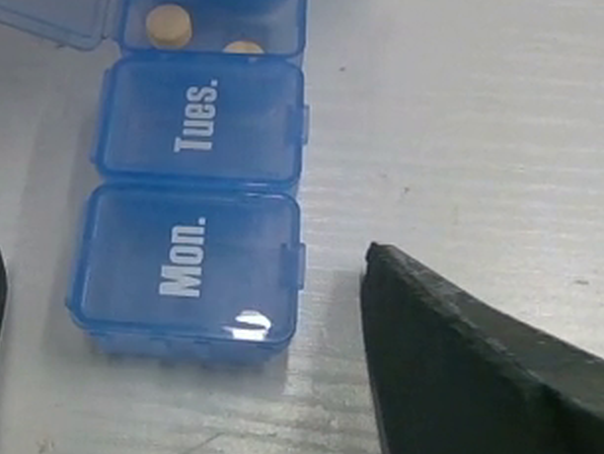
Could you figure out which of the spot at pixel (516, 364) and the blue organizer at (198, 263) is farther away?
the blue organizer at (198, 263)
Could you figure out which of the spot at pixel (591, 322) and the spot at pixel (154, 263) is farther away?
the spot at pixel (591, 322)
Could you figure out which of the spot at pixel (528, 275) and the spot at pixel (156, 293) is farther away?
the spot at pixel (528, 275)
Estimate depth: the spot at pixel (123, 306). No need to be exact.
approximately 13 centimetres
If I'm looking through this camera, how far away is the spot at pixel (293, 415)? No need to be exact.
approximately 15 centimetres
